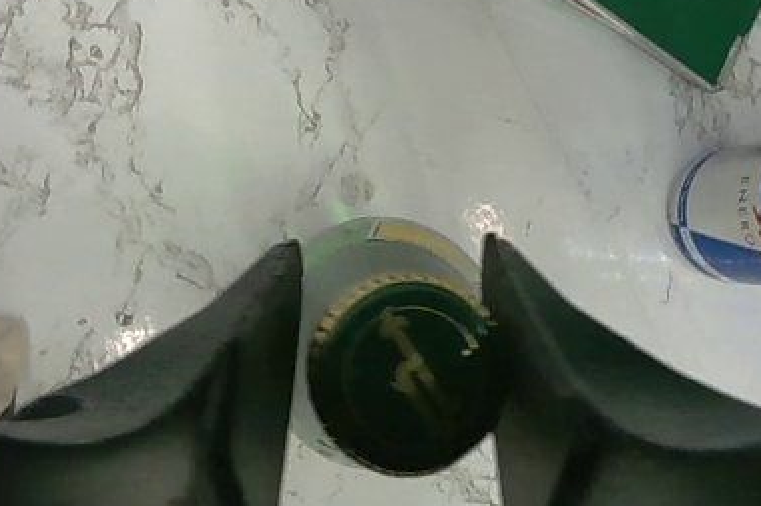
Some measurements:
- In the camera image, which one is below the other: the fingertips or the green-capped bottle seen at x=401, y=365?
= the green-capped bottle seen at x=401, y=365
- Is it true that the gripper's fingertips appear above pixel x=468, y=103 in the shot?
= no
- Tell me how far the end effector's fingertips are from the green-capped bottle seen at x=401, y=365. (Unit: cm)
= 3.7
